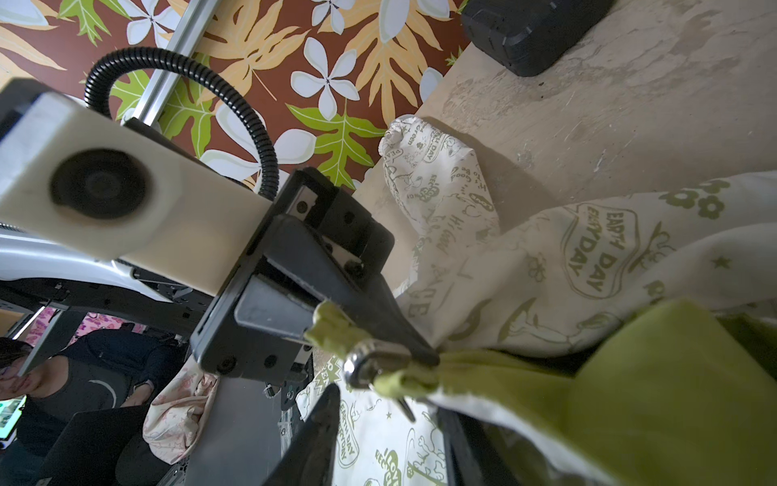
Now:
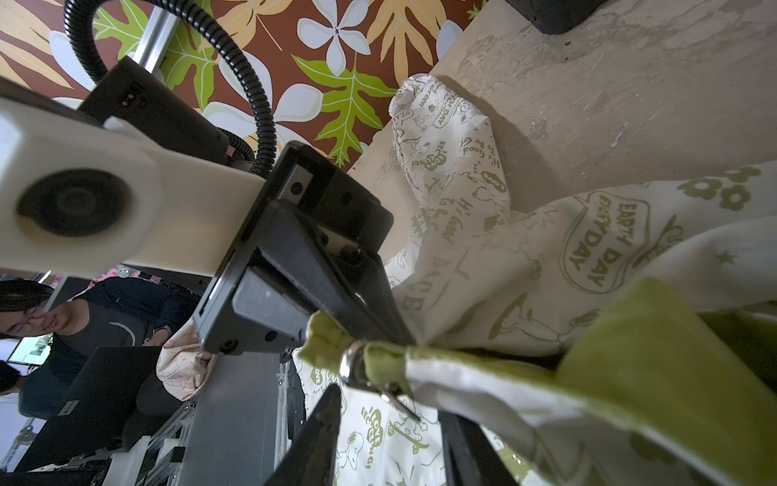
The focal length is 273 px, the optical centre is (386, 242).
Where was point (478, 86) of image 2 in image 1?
[463, 123]
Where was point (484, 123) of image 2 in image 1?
[469, 154]
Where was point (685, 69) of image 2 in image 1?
[649, 102]
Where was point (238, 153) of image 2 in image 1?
moved
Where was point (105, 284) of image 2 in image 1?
[88, 339]
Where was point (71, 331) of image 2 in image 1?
[46, 392]
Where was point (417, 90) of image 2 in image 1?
[405, 130]
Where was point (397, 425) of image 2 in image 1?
[416, 465]
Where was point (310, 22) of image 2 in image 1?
[303, 74]
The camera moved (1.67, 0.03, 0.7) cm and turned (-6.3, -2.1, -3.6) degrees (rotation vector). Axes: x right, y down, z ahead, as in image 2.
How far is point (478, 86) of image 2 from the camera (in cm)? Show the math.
Same point in image 1: (463, 123)
Lens distortion: small, but non-square pixels can throw off triangulation
Depth ≈ 44.2 cm
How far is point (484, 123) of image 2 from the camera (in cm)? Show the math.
Same point in image 1: (469, 154)
Lens distortion: small, but non-square pixels can throw off triangulation
Depth ≈ 36.6 cm
